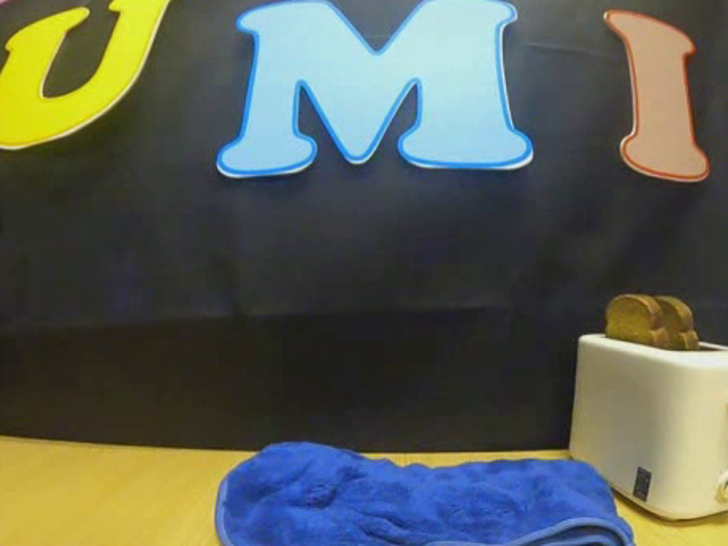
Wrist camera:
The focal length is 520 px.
Which is nearest the camera out of point (110, 505) and point (598, 511)?
point (598, 511)

Which is nearest the camera out of point (429, 107) and point (202, 535)?
point (202, 535)

What depth does the camera see point (395, 251) at (centimetres)? No need to be exact. Number only.
56

Looking at this photo, what's the depth of point (183, 261) (centimetres)? No need to be exact. Number only.
56

I'd like the distance from the camera to point (482, 313). Give it in centimetres. No need to be exact. Number only.
55

